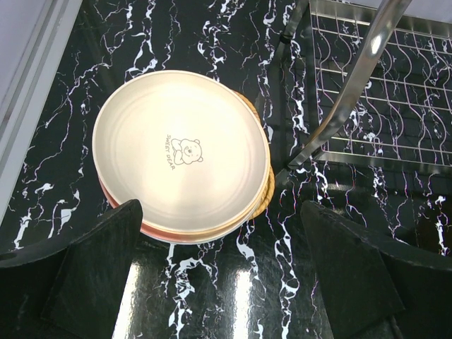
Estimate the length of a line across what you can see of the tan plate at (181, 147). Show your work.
Actual size ≈ 20.1 cm
Edge pixels: (109, 97), (253, 207)
Size in the image = √((253 - 109)² + (207 - 97)²) = 181 px
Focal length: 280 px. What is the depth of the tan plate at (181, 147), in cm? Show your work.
Depth = focal length × actual size / size in the image = 280 × 20.1 / 181 = 31.1 cm
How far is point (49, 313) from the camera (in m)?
0.07
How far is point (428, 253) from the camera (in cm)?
7.8
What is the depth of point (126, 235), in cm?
12.6
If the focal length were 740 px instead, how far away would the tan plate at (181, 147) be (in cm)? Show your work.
Depth = focal length × actual size / size in the image = 740 × 20.1 / 181 = 82.2 cm
